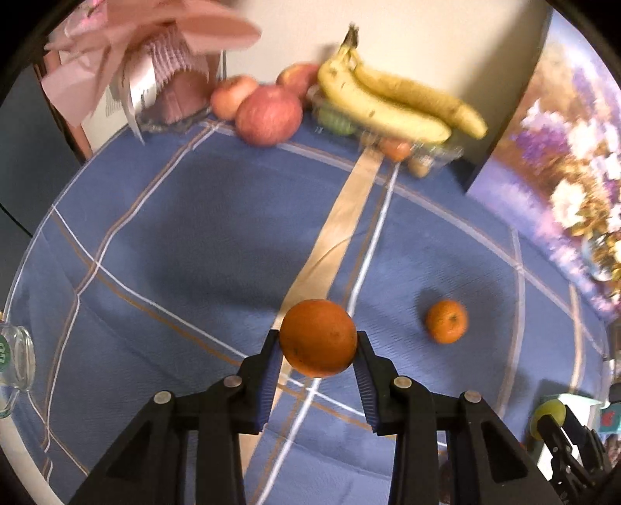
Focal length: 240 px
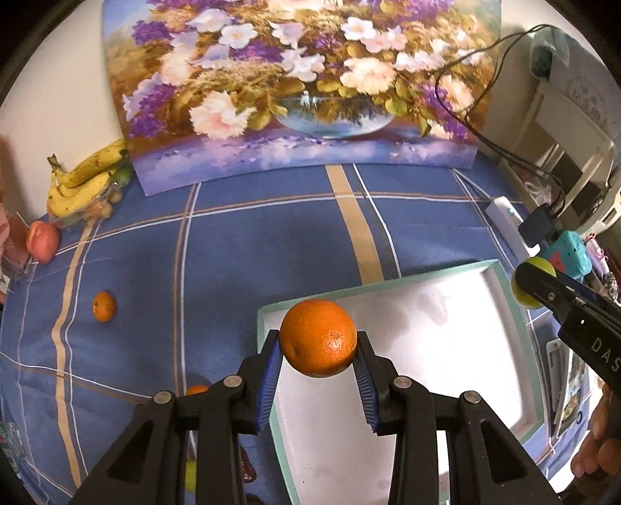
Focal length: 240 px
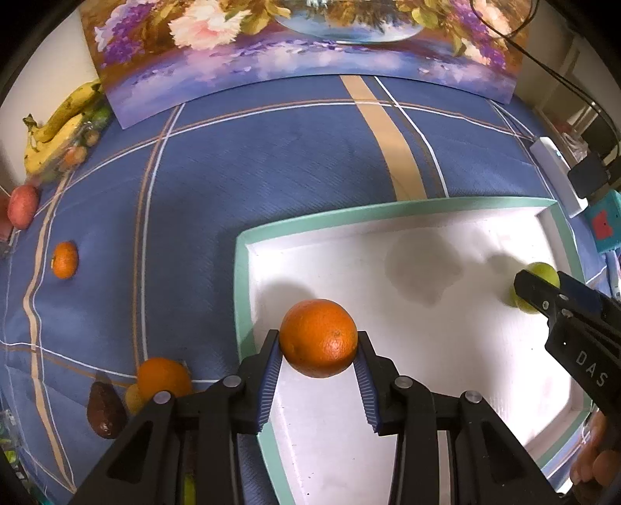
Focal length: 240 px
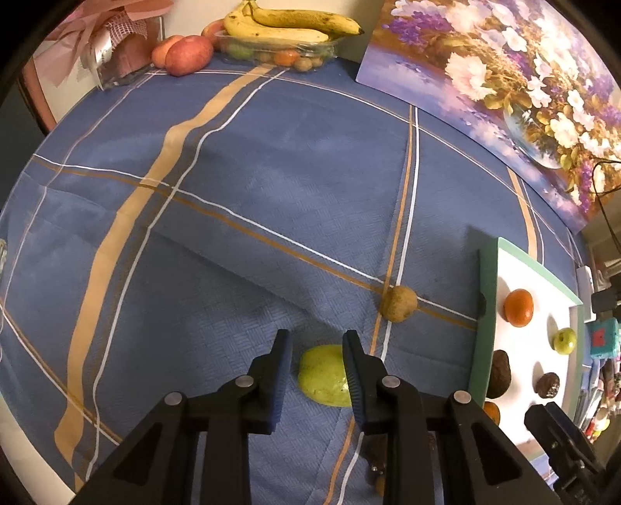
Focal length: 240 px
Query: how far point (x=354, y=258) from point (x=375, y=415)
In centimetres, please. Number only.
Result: 12.7
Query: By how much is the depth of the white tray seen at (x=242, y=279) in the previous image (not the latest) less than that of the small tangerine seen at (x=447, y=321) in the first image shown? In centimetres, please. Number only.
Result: 4.3
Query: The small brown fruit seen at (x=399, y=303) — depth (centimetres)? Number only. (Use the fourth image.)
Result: 15.1
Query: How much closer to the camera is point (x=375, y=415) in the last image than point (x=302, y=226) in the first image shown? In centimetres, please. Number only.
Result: 14.0
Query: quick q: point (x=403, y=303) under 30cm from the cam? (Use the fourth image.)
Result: Yes.
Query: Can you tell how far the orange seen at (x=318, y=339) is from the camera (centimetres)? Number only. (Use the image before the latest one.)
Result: 9.2
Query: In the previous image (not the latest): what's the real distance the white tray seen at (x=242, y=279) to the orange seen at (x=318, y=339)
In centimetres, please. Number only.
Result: 5.1
